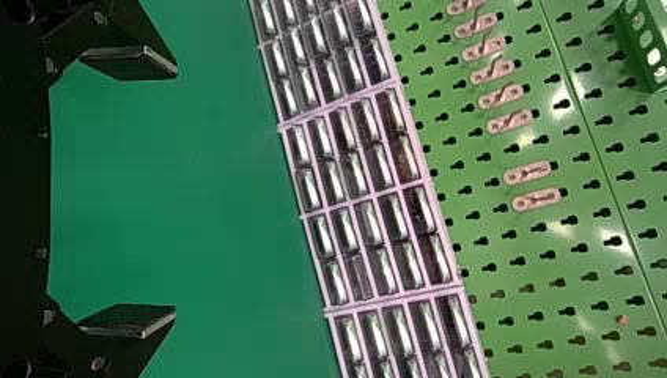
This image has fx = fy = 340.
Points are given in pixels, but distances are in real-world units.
[INFO] measured distance the spot at (652, 46) to the spot at (370, 174): 18.8 inches
[INFO] Euclidean distance the spot at (323, 191) to the spot at (332, 170): 1.5 inches
[INFO] the spot at (589, 320) → the spot at (589, 356) length: 2.3 inches
